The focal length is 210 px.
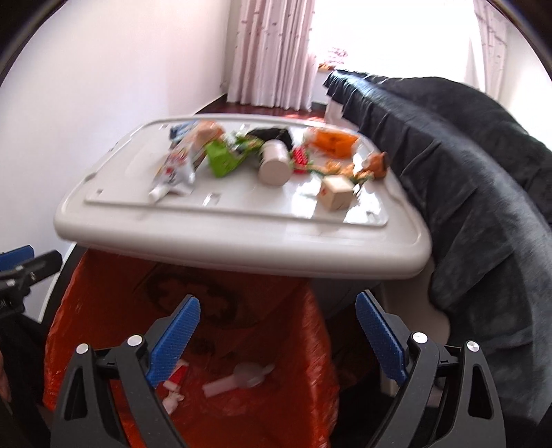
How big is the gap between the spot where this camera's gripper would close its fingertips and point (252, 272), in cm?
10.4

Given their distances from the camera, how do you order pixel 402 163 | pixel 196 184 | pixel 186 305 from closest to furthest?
pixel 186 305, pixel 196 184, pixel 402 163

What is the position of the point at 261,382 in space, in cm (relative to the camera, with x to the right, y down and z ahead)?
(-3.3, 29.3, 36.2)

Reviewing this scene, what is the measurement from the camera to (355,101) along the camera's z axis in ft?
2.084

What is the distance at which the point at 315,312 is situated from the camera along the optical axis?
9.36 inches

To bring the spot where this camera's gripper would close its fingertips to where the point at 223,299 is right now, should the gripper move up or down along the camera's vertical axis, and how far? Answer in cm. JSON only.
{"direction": "down", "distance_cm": 5.1}

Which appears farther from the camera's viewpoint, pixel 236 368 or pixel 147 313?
pixel 236 368

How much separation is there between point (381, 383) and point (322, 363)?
289 millimetres

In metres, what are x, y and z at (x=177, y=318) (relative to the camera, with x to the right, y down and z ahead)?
(-0.045, 0.036, 0.083)

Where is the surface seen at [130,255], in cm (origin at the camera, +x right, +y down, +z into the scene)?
(-18.4, 2.0, 21.9)

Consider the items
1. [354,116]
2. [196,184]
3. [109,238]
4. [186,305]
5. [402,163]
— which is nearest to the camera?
[186,305]

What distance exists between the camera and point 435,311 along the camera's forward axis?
264mm

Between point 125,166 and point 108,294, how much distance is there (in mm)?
245

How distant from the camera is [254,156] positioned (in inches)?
14.27

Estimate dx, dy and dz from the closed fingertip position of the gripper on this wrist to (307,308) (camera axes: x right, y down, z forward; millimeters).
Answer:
(34, 45, 111)

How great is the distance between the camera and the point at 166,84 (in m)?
0.800

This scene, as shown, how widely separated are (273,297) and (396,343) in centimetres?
22.0

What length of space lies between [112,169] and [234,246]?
0.328 metres

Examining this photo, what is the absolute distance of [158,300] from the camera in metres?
0.308

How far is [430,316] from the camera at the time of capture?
274 mm

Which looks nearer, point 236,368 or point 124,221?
point 124,221

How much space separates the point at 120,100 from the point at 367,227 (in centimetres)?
95.7

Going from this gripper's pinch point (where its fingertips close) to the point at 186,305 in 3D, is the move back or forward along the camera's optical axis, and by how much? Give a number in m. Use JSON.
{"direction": "back", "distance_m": 0.034}

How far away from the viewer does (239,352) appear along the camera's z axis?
376mm

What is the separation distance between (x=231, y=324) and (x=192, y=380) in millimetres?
210

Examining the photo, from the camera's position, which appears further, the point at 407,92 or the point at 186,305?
the point at 407,92

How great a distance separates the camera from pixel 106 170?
305mm
